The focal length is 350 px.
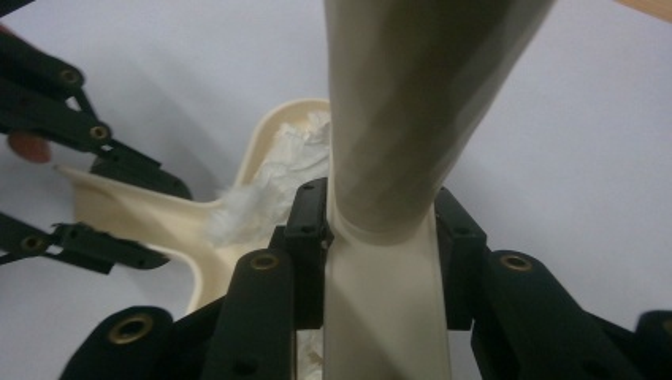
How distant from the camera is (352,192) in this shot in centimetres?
6.9

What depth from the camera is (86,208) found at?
6.37 inches

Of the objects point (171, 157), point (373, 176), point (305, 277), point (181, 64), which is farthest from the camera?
point (181, 64)

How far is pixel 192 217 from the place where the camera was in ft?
0.541

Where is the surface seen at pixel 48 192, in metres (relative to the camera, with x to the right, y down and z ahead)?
(-0.171, 0.001, 0.204)

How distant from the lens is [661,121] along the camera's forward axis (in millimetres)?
201

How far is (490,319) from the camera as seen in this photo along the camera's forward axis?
6.7 centimetres

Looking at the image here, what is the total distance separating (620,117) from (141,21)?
34.0 centimetres

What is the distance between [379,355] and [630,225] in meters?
0.179

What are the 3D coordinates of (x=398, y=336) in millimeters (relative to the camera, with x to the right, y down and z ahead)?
(13, 30, 70)

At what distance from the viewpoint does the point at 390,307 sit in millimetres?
73

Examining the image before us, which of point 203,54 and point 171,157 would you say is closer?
point 171,157

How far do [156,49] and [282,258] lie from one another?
0.803ft

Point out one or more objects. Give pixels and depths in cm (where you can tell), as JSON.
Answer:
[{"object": "pan", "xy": [262, 143], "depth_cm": 17.3}, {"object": "cream brush handle", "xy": [412, 95]}]

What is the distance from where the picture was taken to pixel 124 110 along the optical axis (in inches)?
9.00

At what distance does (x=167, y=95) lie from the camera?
0.760ft

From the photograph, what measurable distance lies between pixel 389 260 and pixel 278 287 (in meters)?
0.027

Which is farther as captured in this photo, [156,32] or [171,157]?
[156,32]
